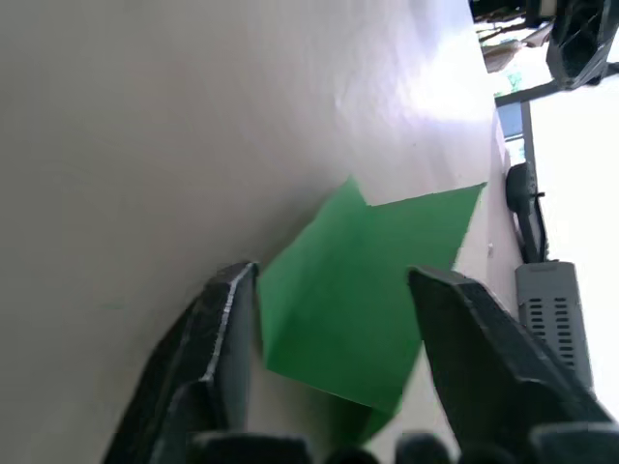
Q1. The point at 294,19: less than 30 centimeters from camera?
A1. Yes.

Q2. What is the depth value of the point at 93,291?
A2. 7.6 centimeters.

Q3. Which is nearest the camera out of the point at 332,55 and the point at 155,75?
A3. The point at 155,75.

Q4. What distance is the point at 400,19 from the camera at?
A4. 27.0 centimeters.

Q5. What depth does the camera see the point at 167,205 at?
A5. 9.2 centimeters.

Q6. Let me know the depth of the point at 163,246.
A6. 9.0 centimeters.

